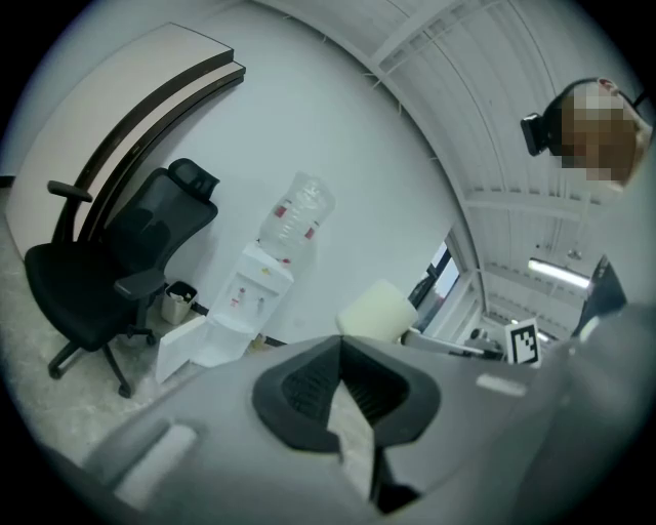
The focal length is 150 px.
For this image, determine the depth of the cup near (376,314).
~0.191 m.

I want to know how far pixel (442,211) is from the camera.
~1.753 m.

Verify: pixel (232,277) has smaller depth from the camera than pixel (353,203).
Yep.

camera to pixel (351,372) distance pls
~0.089 m.

Along the camera's optical axis, how much farther is pixel (435,254) than pixel (282,205)?
~1.190 m.

Need depth of pixel (371,247) from the camera.
~1.428 m.

